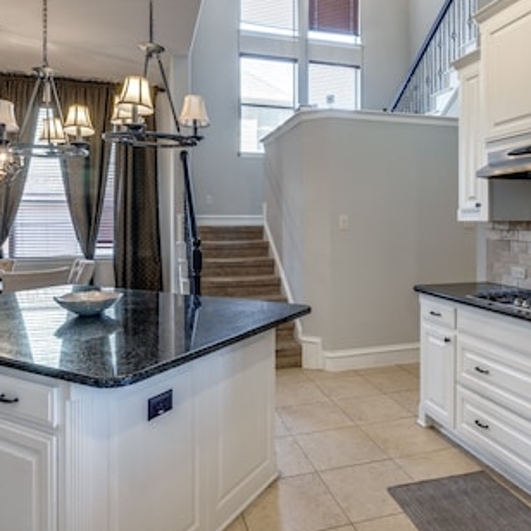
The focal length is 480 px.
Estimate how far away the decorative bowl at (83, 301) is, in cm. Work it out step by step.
Edges: (53, 298), (120, 298)
True span ≈ 30.6 cm
Span in pixels = 120 − 53 = 67 px
Distance from the camera = focal length × true span ÷ span in pixels = 480 × 30.6 ÷ 67 = 219.2 cm
